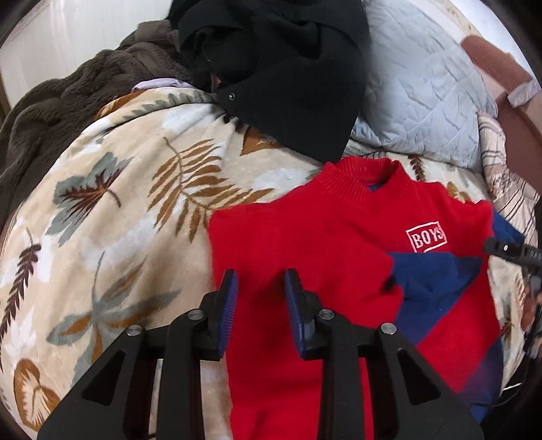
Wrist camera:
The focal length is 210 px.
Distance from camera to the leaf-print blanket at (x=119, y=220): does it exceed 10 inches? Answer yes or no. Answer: No.
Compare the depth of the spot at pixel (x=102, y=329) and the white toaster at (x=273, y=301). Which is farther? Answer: Not visible.
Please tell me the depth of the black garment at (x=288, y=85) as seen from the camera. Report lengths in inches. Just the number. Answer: 8.8
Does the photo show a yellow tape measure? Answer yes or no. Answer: No.
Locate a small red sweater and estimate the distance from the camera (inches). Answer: (x=305, y=237), 6.5 inches
